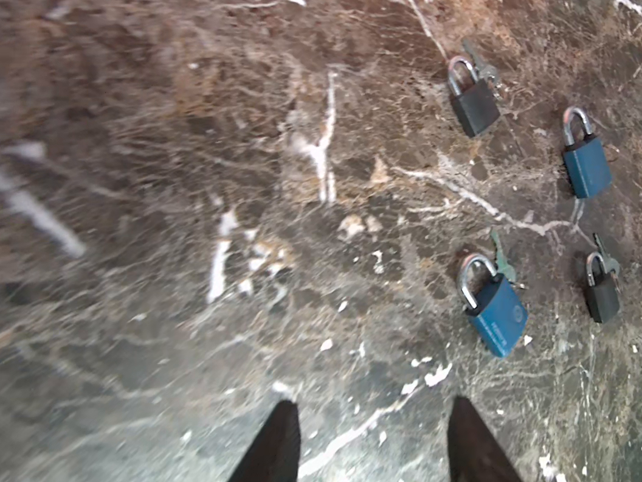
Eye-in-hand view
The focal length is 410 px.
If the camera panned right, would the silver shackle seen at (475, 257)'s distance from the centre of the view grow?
no
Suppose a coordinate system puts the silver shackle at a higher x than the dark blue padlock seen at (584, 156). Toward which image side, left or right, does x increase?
left
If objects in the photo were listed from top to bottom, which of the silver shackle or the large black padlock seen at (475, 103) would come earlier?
the large black padlock
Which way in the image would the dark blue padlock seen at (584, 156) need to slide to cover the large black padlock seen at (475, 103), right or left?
left
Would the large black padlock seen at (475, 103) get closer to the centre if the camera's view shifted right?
yes
